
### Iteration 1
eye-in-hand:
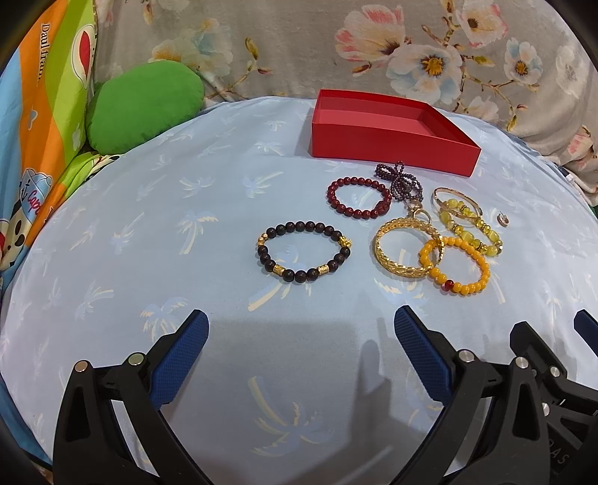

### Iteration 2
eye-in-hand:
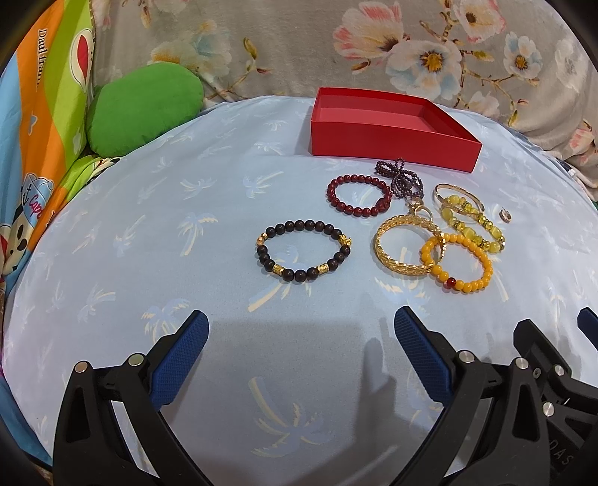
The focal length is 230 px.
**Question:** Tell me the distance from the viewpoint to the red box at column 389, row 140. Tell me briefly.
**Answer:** 9.7 in, roughly.

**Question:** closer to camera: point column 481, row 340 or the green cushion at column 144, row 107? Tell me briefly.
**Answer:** Going with point column 481, row 340.

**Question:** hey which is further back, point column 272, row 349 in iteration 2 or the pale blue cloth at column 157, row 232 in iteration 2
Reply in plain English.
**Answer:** The pale blue cloth at column 157, row 232 in iteration 2, I'd say.

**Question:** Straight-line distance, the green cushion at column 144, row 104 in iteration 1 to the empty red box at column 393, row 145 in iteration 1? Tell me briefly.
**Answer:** Close to 20.7 in.

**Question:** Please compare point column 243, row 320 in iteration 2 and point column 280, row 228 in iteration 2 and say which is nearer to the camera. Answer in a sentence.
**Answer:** Point column 243, row 320 in iteration 2 is nearer.

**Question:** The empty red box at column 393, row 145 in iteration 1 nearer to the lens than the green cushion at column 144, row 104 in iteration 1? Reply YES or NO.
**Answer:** YES.

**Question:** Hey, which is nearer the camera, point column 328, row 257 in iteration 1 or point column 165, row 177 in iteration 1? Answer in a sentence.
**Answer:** Pretty sure it's point column 328, row 257 in iteration 1.

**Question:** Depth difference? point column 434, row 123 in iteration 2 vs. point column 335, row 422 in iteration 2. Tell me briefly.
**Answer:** Roughly 10.5 in farther from the camera.

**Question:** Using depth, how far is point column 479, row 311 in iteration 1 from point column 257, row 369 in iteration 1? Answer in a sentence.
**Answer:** It's about 6.2 in.

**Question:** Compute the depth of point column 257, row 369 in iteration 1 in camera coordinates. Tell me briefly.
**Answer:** Estimated at 4.5 in.

